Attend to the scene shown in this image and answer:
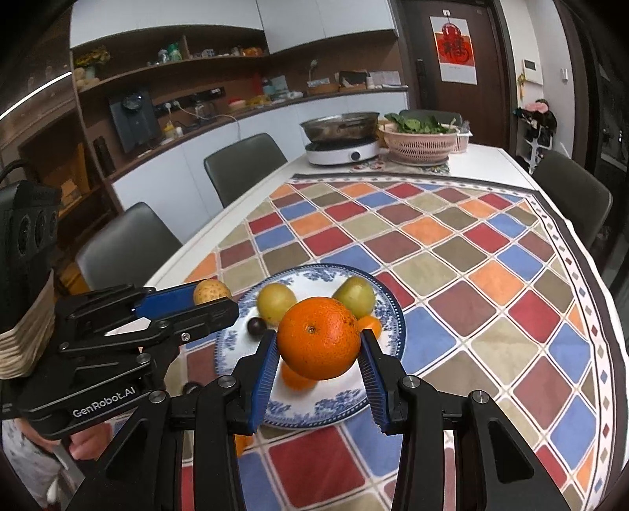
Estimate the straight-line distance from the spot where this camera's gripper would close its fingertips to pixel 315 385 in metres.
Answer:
0.117

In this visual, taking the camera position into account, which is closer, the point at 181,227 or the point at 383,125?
the point at 383,125

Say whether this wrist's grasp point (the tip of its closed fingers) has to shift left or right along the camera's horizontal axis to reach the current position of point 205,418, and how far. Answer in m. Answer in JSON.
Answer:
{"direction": "left", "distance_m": 0.035}

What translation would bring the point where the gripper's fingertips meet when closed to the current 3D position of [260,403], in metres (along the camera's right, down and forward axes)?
(-0.022, 0.011, -0.054)

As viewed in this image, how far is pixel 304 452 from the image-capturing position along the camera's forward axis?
0.171 metres

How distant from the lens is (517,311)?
22.1 cm

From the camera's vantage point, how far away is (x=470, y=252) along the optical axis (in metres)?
0.314

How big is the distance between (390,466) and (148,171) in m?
1.149

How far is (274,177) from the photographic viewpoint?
2.434ft

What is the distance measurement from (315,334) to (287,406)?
14.2 centimetres

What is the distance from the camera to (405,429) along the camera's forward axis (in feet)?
0.201

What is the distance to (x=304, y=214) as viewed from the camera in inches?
19.44

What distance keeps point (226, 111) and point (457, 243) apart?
1754 mm

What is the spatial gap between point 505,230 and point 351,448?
1.361 feet

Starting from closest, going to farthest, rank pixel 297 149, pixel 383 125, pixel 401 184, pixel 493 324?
pixel 493 324, pixel 401 184, pixel 383 125, pixel 297 149

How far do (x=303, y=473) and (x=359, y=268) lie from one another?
0.264 m

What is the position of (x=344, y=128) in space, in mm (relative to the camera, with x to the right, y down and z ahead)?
(72, -388, 576)

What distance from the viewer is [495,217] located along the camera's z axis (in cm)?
36.7

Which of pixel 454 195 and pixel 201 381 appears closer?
pixel 201 381

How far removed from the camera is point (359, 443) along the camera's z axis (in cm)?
16.9

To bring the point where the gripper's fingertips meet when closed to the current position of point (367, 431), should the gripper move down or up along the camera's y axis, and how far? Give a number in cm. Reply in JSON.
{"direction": "down", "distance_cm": 10.5}

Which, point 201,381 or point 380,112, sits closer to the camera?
point 201,381

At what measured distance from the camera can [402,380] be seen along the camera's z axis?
75 millimetres

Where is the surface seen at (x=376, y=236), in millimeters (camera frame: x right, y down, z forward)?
(95, -57, 388)

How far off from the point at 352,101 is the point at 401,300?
178.6 cm

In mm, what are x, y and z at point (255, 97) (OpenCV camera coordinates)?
(-541, -1490, 1640)

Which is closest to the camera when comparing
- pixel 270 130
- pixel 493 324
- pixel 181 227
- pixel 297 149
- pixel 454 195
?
pixel 493 324
